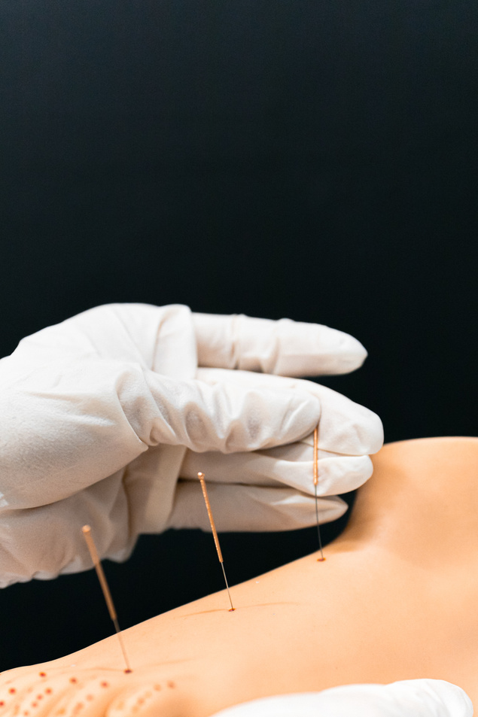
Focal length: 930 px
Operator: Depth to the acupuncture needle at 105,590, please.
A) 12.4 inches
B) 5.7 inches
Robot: A) 12.4 inches
